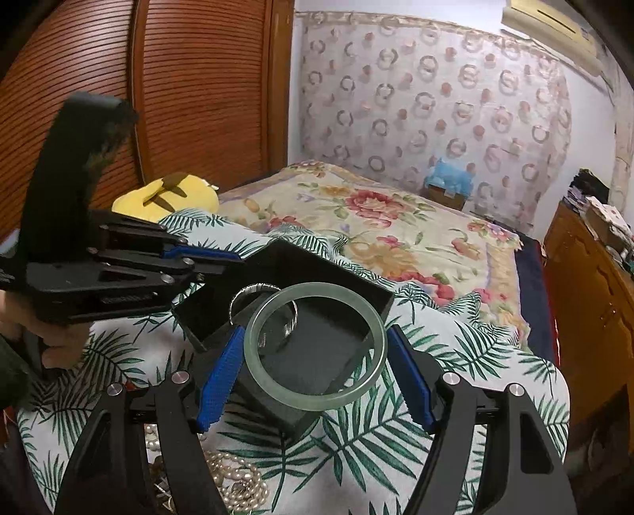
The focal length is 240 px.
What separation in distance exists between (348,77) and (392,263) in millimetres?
1731

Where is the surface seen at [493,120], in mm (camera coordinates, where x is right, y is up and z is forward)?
(1304, 1079, 1181)

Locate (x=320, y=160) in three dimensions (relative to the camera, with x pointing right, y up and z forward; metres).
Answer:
(0.045, 1.001, 2.130)

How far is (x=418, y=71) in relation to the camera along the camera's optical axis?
4.158 ft

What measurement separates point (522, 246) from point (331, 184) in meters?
1.05

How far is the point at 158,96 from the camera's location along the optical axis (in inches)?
22.92

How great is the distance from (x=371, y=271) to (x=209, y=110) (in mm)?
934

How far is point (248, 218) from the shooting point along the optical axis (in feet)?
2.83

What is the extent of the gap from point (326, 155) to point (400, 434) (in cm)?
224.3

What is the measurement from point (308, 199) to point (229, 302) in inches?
36.39

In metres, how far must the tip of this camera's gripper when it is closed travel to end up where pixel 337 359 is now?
0.08

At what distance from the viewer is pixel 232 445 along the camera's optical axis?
0.450 ft

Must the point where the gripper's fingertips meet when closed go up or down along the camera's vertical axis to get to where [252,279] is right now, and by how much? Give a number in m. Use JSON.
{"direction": "up", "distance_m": 0.025}

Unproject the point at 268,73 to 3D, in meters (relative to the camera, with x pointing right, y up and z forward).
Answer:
(-0.245, 1.012, 0.956)

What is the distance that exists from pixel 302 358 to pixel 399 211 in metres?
1.00

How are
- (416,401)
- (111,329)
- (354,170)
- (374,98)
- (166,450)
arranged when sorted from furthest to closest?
1. (354,170)
2. (374,98)
3. (111,329)
4. (416,401)
5. (166,450)

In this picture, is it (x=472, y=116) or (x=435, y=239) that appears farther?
(x=472, y=116)

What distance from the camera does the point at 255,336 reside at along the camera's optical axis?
0.380ft

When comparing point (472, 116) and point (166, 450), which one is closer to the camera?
point (166, 450)

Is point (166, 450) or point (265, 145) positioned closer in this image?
point (166, 450)

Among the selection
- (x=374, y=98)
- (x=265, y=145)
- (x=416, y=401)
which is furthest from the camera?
(x=374, y=98)

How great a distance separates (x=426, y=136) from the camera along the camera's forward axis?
1.56m

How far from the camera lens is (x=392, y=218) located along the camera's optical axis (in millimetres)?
1003

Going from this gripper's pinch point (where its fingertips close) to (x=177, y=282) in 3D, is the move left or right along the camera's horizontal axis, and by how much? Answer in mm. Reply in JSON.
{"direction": "left", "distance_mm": 74}

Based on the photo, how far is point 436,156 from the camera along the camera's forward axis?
5.261 feet

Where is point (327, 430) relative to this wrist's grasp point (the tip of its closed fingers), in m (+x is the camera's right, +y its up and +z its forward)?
(0.007, -0.085, 0.023)

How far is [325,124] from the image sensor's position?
1.90m
